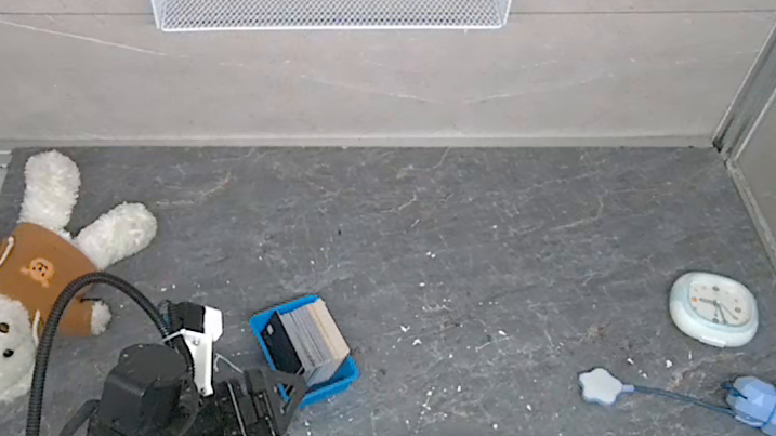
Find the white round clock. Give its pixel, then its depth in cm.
(720, 312), 100.5 cm
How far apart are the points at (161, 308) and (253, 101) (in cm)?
51.6
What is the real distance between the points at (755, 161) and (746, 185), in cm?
4.0
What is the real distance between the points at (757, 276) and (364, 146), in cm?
58.6
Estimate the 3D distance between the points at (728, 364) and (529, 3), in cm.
53.4
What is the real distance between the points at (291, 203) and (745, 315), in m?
0.62
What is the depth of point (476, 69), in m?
1.17
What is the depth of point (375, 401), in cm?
95.7
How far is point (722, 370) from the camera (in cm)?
98.8
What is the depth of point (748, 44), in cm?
112.1
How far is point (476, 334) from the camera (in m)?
1.02
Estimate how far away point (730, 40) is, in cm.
112.3
